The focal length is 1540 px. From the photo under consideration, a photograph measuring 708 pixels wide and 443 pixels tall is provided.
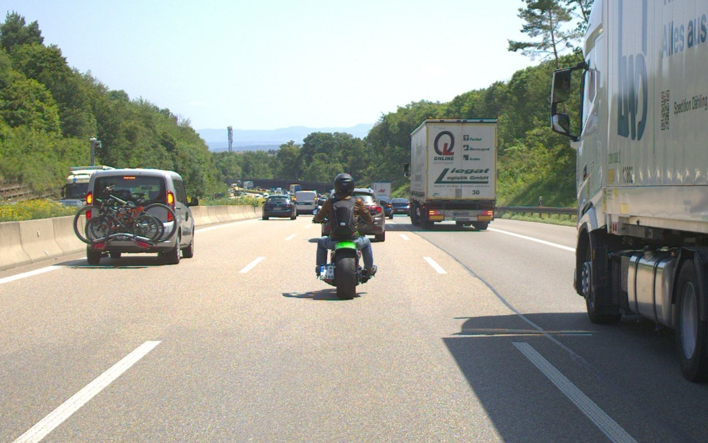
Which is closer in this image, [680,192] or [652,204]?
[680,192]

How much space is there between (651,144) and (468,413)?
4.30 metres

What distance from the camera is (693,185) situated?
11876 mm

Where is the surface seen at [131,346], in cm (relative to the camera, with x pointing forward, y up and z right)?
(1446, -116, -208)

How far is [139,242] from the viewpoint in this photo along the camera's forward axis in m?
27.5

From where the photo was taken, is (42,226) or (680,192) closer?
(680,192)

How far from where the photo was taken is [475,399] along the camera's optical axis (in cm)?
1100

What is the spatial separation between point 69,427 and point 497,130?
1797 inches

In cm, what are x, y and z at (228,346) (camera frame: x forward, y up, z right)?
(1455, -117, -118)

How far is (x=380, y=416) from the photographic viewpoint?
10.2m

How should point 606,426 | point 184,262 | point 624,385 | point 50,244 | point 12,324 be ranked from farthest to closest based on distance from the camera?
point 50,244
point 184,262
point 12,324
point 624,385
point 606,426

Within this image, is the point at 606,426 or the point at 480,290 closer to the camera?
the point at 606,426

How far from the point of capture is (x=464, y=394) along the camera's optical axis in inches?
441

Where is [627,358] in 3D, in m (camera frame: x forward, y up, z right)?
(13.67, -1.20, 2.43)

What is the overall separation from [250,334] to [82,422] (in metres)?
5.74

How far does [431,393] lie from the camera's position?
36.9 feet

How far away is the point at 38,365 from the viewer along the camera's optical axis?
1290cm

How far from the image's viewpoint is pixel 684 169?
12.2 metres

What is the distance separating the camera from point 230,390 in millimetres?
11328

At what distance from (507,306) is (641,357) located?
5786mm

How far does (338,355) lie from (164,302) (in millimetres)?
6375

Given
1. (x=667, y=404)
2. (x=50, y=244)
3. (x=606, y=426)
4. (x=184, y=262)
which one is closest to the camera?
(x=606, y=426)

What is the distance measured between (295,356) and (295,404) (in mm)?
3000
